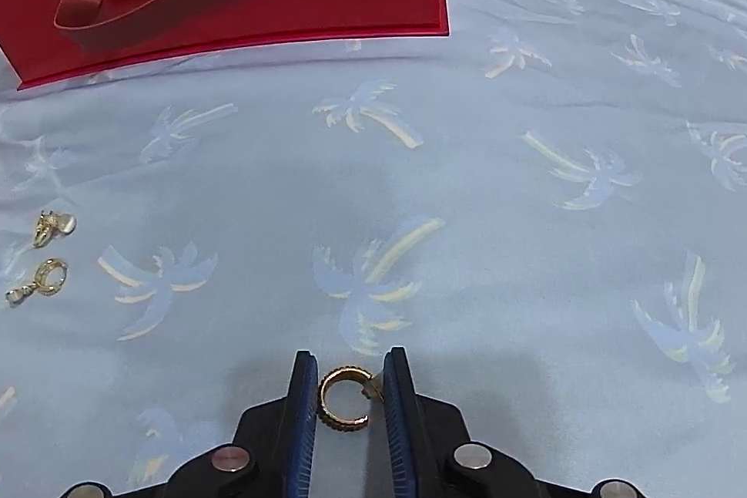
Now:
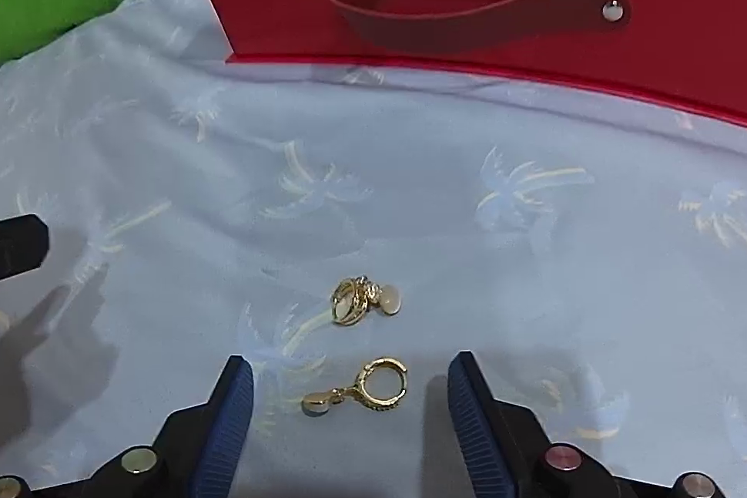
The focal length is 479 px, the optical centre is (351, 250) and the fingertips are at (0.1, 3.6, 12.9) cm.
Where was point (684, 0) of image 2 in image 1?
out of view
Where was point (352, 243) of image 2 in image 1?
[55, 195]
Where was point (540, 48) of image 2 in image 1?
[223, 20]
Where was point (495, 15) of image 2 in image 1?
[164, 3]
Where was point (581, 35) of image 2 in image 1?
out of view
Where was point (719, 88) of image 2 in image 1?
[390, 8]
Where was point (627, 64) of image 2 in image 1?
[295, 12]
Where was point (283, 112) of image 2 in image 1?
[39, 117]
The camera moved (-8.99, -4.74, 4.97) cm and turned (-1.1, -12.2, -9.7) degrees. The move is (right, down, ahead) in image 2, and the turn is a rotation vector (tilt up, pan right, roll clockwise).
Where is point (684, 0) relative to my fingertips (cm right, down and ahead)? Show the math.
In image 1: out of view, so can't triangulate
Depth by eye: about 15.0 cm
Right of the camera: about 14.5 cm
Down from the camera: about -10.9 cm
Offset = (right, down, depth) - fingertips = (14.5, -10.9, 15.0) - (0.1, 3.6, 12.9) = (14.4, -14.5, 2.1) cm
Between the fingers? no
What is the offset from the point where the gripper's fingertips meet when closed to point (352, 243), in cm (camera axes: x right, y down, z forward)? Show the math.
In image 1: (55, 195)
Lens distortion: too large to triangulate
Depth by eye: about 17.0 cm
Right of the camera = (x - centre x) * depth / focal length = (352 - 351) * 17.0 / 479 = 0.0 cm
Down from the camera = (y - centre y) * depth / focal length = (243 - 250) * 17.0 / 479 = -0.2 cm
Offset = (right, down, depth) - fingertips = (0.0, -0.2, 17.0) - (0.1, 3.6, 12.9) = (-0.1, -3.8, 4.1) cm
Between the fingers? no
